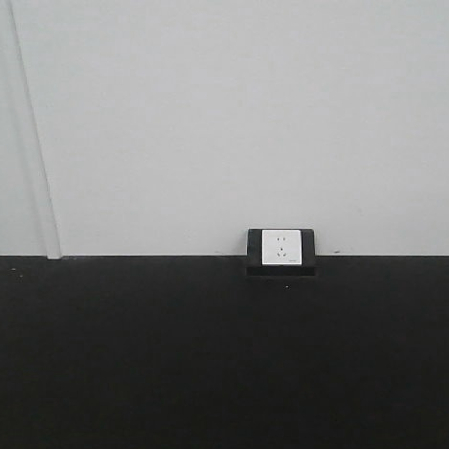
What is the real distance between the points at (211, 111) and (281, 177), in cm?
20.1
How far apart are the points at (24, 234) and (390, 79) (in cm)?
85.5
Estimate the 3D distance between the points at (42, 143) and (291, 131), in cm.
51.1
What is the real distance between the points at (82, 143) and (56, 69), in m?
0.147
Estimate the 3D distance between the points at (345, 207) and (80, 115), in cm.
58.2
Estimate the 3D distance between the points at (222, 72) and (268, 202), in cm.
28.6
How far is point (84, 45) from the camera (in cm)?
89.4
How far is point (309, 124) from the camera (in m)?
0.956
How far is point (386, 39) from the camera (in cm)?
89.4
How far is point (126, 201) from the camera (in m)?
1.021
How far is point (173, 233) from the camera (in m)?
1.055
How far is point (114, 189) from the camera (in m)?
1.012
